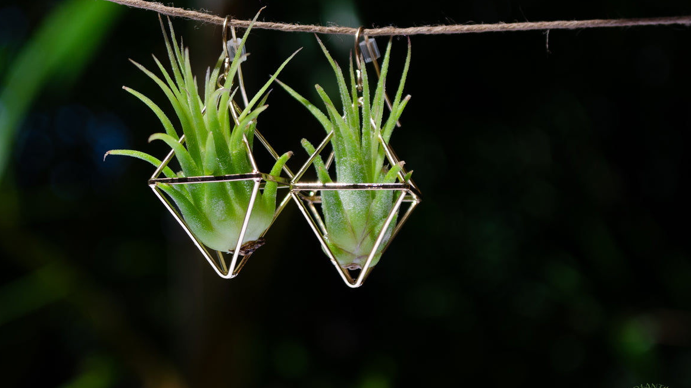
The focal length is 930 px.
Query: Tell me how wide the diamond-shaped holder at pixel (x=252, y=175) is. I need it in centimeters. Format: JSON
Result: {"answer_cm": 2.6}
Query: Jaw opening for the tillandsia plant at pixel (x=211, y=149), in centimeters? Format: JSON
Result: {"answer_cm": 3.5}
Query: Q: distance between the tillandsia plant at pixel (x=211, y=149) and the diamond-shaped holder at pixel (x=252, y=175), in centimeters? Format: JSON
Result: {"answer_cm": 1.4}
